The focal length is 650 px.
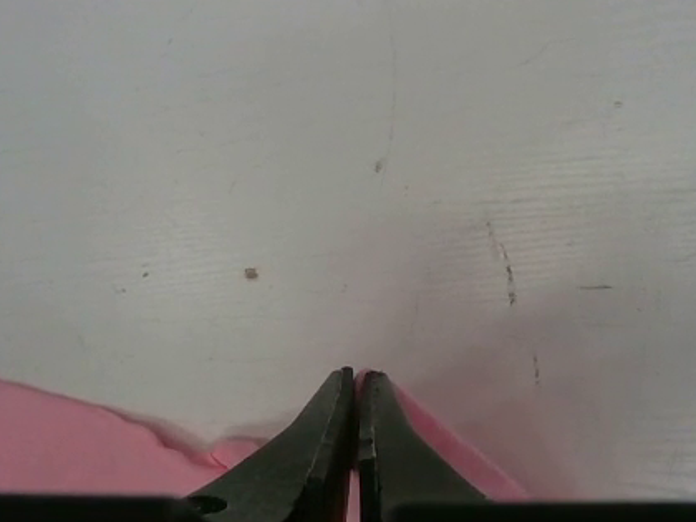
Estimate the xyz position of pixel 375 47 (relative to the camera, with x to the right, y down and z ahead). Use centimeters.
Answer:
(1.1, -8.4, 26.3)

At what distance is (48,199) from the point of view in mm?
328

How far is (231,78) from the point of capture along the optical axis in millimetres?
288

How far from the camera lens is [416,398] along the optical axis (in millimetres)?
261

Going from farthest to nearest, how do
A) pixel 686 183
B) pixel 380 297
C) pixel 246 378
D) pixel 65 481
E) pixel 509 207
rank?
pixel 65 481, pixel 246 378, pixel 380 297, pixel 509 207, pixel 686 183

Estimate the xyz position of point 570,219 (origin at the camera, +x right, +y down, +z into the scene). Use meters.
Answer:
(0.082, -0.015, 0.237)

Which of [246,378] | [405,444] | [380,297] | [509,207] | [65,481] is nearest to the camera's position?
[405,444]

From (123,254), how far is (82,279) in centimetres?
2.8

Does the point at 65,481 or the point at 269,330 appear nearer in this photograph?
the point at 269,330

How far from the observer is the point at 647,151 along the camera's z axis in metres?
0.23

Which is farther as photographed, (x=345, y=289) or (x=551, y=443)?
(x=345, y=289)

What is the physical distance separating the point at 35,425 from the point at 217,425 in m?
0.11

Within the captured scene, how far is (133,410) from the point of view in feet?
1.03

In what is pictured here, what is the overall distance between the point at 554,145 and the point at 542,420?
0.10 metres

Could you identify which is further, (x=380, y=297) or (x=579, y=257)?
(x=380, y=297)

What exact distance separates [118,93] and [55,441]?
0.18m

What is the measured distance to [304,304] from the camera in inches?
10.96

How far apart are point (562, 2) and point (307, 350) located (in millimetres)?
167

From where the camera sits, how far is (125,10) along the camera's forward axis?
307mm

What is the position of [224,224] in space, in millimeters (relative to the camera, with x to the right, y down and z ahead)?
(-54, -15, 291)

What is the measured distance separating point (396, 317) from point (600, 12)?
13.5cm

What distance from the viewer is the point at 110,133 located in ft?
1.02

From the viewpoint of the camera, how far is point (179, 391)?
0.996 ft
